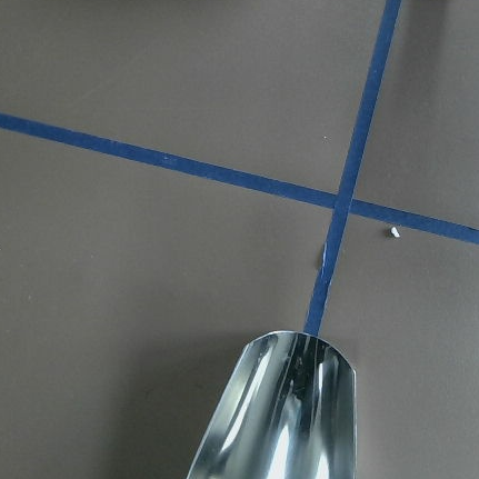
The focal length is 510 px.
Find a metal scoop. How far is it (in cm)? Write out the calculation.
Pixel: (277, 447)
Endpoints: (211, 419), (355, 419)
Apparent size = 355 − 211 = 144 px
True size ≈ 8.8 cm
Distance from the camera = focal length × true size / apparent size = 510 × 8.8 / 144 = 31.2 cm
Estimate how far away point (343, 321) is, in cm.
33.4
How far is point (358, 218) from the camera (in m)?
0.341
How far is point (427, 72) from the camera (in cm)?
35.2
